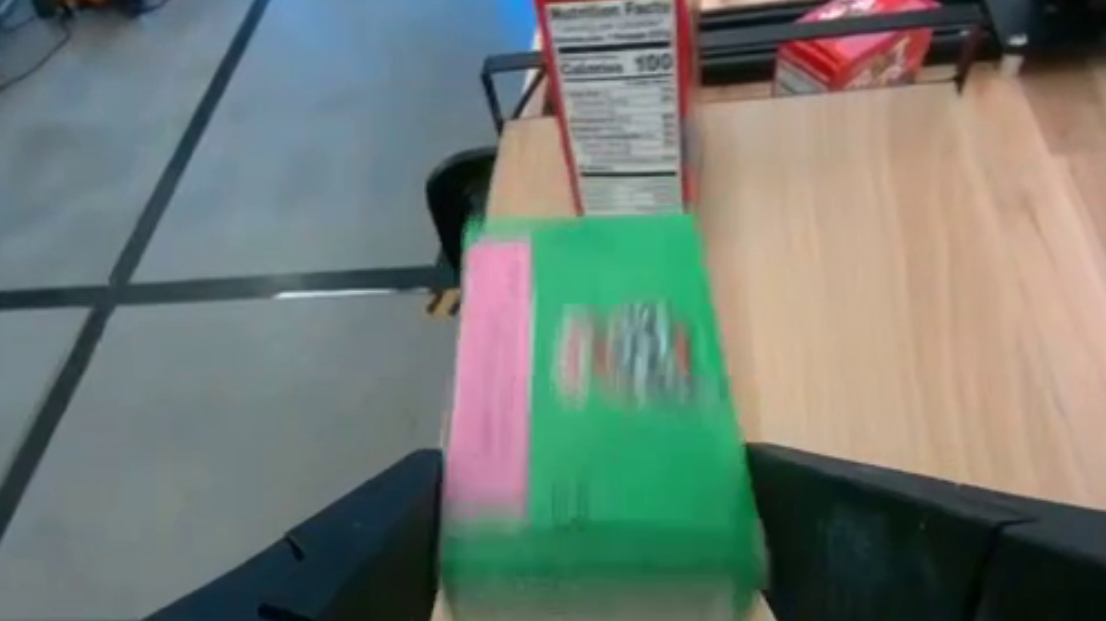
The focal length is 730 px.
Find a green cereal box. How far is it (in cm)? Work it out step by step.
Pixel: (597, 450)
Edge pixels: (443, 482), (749, 482)
Apparent size = 749 - 443 = 306 px
True size ≈ 4.0 cm
Depth = focal length × true size / apparent size = 730 × 4.0 / 306 = 9.5 cm
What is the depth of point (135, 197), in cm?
207.7
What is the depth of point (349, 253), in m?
1.734
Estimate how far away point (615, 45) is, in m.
0.202
